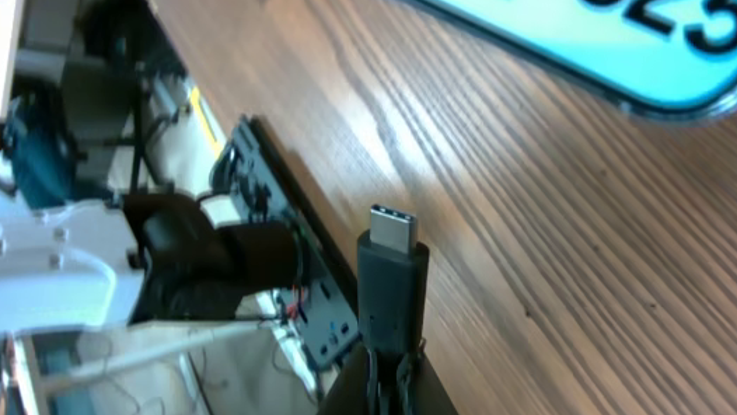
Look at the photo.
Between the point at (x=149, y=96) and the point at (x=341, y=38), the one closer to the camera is the point at (x=341, y=38).
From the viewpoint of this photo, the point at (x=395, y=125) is 1.1 feet away.
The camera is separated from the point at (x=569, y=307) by 0.9 feet.
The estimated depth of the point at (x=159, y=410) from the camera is 7.6 feet.
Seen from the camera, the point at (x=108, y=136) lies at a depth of 8.1 feet.
